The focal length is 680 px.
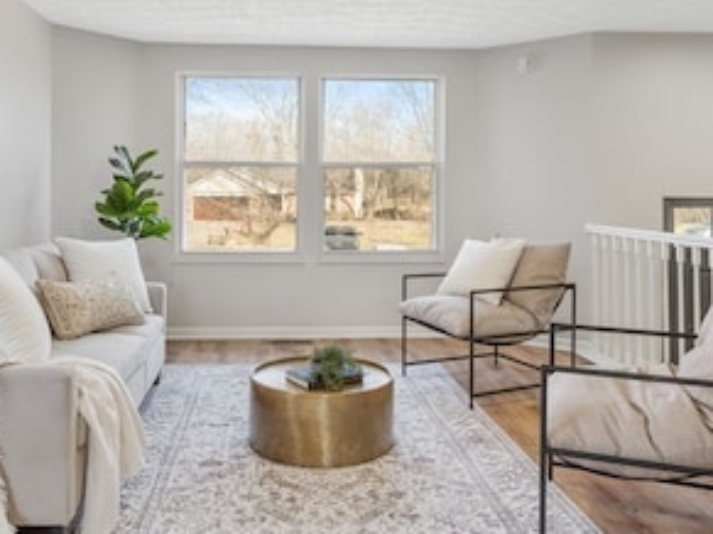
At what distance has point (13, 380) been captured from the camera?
2.07m

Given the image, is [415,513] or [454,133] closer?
[415,513]

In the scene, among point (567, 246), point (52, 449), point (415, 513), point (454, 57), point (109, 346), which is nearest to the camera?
point (52, 449)

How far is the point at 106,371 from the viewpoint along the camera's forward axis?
240cm

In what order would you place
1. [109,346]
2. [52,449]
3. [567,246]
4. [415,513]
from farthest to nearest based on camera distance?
[567,246] → [109,346] → [415,513] → [52,449]

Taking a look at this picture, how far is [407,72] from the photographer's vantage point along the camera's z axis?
5374 millimetres

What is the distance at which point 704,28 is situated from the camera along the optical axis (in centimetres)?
470

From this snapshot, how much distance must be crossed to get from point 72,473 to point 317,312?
3404 millimetres

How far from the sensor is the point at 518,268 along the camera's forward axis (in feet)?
13.7

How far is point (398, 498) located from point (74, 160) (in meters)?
3.56

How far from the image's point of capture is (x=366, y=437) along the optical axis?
3.02m

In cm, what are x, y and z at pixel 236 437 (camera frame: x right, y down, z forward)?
(-58, 79, 332)

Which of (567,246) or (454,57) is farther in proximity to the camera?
(454,57)

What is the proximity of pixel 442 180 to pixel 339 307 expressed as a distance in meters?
1.33

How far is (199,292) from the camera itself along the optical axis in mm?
5346

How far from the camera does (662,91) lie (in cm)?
492

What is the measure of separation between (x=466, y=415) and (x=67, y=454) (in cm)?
217

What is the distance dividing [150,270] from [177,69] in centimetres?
159

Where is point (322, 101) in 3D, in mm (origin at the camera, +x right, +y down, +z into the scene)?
(-283, -1343, 5321)

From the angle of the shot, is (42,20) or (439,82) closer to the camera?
(42,20)

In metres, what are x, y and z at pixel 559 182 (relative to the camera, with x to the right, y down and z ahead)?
(1.50, -0.65, 5.10)

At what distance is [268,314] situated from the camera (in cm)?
545

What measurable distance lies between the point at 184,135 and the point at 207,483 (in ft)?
10.5
